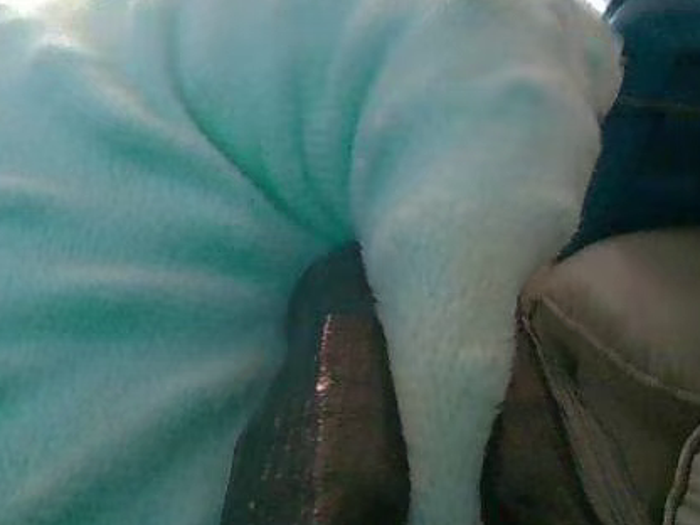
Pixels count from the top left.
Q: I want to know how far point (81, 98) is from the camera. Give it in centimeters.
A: About 10.8 centimeters.
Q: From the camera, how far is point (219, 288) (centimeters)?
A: About 9.6 centimeters.
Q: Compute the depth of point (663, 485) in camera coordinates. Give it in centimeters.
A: About 49.0 centimeters.
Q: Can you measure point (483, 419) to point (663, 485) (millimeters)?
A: About 498 millimeters.
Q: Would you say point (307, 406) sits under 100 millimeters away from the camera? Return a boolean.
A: True
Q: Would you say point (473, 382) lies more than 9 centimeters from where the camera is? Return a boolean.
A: False
